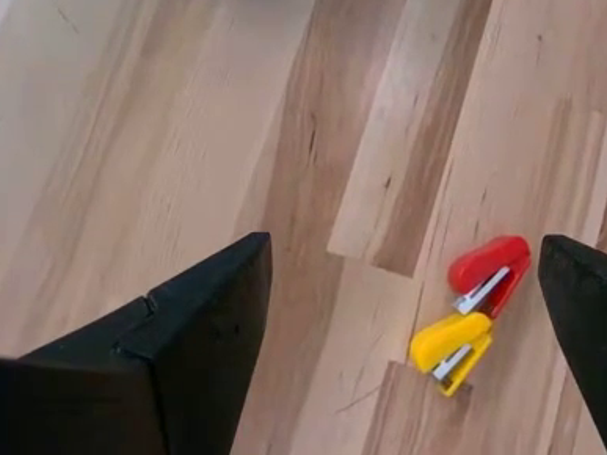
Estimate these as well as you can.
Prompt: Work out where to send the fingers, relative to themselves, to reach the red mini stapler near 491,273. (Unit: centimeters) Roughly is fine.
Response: right by 5 cm, then down by 7 cm, then forward by 11 cm

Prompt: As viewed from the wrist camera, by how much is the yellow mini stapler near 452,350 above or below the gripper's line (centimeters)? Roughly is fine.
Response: down by 10 cm

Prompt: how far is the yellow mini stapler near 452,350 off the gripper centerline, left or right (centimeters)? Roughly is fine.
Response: right by 3 cm

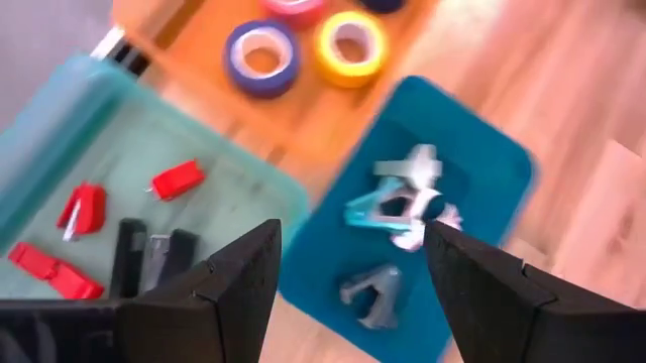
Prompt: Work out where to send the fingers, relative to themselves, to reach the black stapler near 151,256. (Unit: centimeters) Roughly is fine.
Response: left by 14 cm, then down by 8 cm, then forward by 11 cm

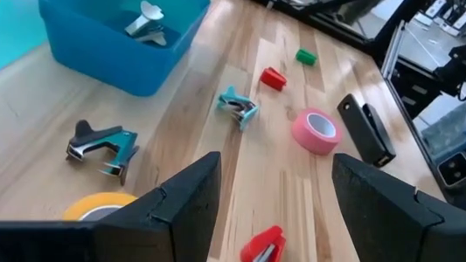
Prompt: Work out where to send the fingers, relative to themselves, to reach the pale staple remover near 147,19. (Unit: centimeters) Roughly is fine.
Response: left by 15 cm, then up by 5 cm, then forward by 29 cm

